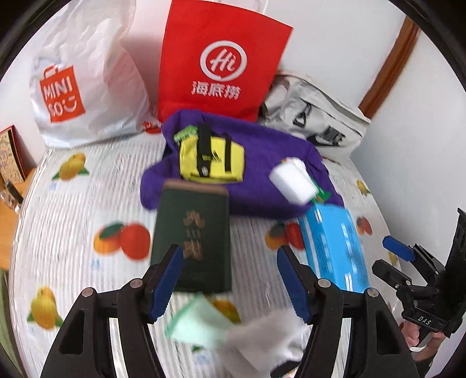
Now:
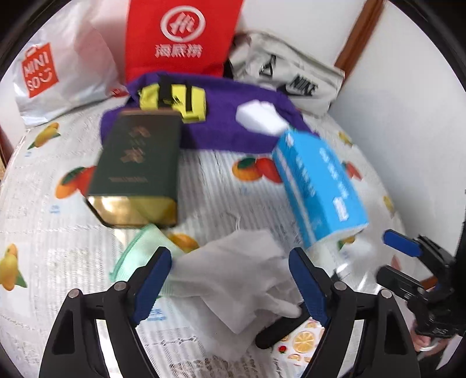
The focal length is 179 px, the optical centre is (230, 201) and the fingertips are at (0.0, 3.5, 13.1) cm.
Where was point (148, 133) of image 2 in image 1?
[202, 222]
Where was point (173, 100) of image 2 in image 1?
[212, 156]
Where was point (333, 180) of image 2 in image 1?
[348, 256]
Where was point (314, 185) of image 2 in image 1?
[332, 263]
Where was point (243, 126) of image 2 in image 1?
[276, 189]
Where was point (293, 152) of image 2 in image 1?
[320, 228]
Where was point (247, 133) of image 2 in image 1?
[281, 199]
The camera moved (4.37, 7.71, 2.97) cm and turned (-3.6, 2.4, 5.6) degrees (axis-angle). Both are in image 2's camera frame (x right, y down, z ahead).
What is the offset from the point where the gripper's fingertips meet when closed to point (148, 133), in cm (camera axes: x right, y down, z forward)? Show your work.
Same point in image 1: (202, 222)
Lens distortion: too large to triangulate
Estimated depth ≈ 15.0 cm
Right of the camera ≈ -7.8 cm
Down from the camera ≈ -6.6 cm
From the fingertips = (right, down, depth) − fingertips = (-7.8, -6.6, 15.0) − (0.0, 3.5, 13.1) = (-7.8, -10.1, 1.9) cm
Would closing now pinch that exact spot? no
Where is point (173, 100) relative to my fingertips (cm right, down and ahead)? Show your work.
Same point in image 1: (212, 156)
Lens distortion: too large to triangulate
Estimated depth ≈ 24.8 cm
Right of the camera ≈ -9.2 cm
Down from the camera ≈ -16.5 cm
From the fingertips = (right, down, depth) − fingertips = (-9.2, -16.5, 24.8) − (0.0, 3.5, 13.1) = (-9.2, -20.0, 11.7) cm
Would closing now pinch that exact spot? no
